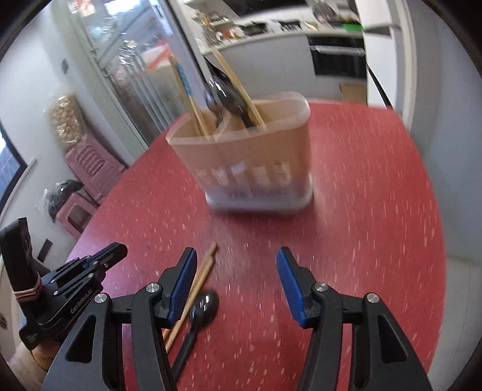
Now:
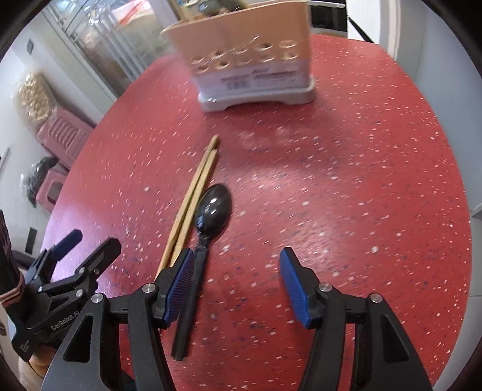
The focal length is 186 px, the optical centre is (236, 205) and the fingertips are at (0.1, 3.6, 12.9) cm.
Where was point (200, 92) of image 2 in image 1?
[206, 195]
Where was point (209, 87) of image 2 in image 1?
[213, 193]
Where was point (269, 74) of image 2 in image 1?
[265, 192]
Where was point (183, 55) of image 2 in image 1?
[189, 166]
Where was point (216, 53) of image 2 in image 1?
[218, 170]
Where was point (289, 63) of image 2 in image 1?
[283, 185]
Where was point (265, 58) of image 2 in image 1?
[261, 179]
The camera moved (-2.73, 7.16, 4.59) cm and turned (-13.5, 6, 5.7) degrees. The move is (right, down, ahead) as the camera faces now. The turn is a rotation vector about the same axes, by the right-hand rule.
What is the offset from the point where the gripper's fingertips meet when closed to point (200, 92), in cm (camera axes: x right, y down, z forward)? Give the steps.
Same point in image 1: (206, 195)
Lens distortion: too large to triangulate
Depth by eye ≈ 19.6 cm
Right of the camera ≈ -4.4 cm
Down from the camera ≈ -14.0 cm
Offset = (right, down, depth) − fingertips = (-4.4, -14.0, 19.6) − (0.1, 3.6, 12.9) = (-4.5, -17.6, 6.7) cm
Between the fingers? no
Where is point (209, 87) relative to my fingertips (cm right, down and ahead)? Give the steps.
Same point in image 1: (213, 193)
Lens distortion: too large to triangulate
Depth by eye ≈ 18.5 cm
Right of the camera ≈ -3.1 cm
Down from the camera ≈ -13.9 cm
Offset = (right, down, depth) − fingertips = (-3.1, -13.9, 18.5) − (0.1, 3.6, 12.9) = (-3.2, -17.5, 5.6) cm
Between the fingers? no
